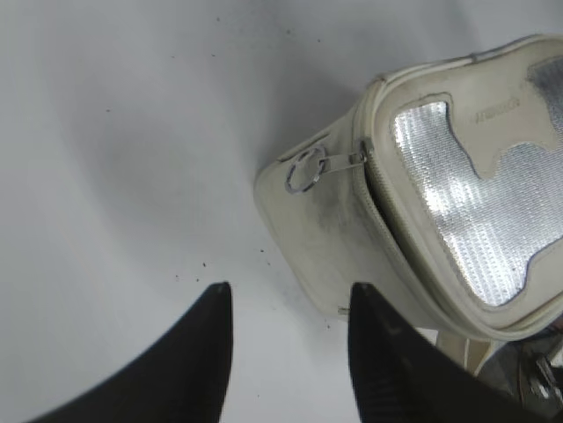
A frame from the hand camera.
the zipper located at (374, 181) left-right relation to gripper: Right.
tool tip to the zipper located at (374, 181) along axis: 9 cm.
